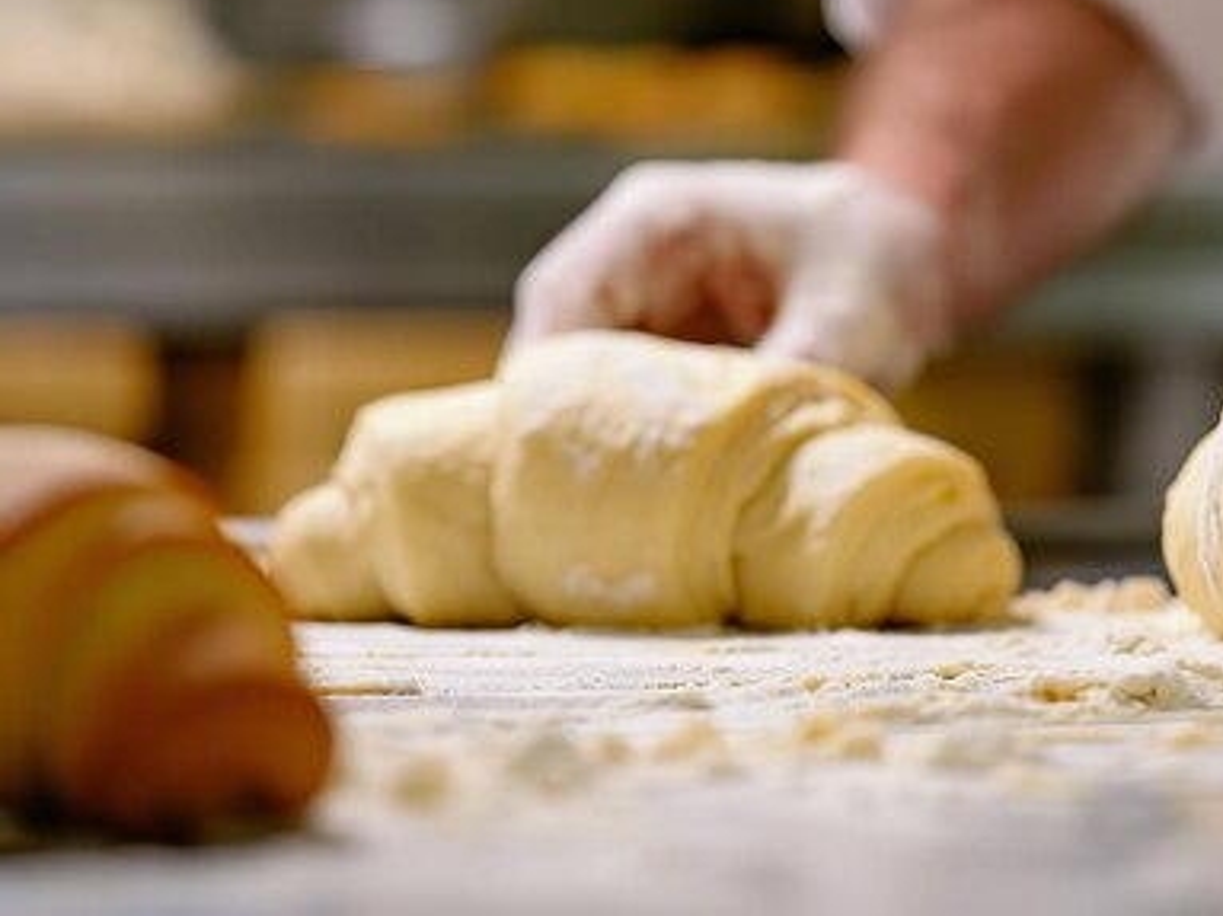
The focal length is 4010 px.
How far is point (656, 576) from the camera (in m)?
0.770
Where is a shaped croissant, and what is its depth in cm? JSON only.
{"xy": [649, 499], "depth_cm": 76.5}
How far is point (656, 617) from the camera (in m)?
0.777
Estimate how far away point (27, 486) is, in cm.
57.1
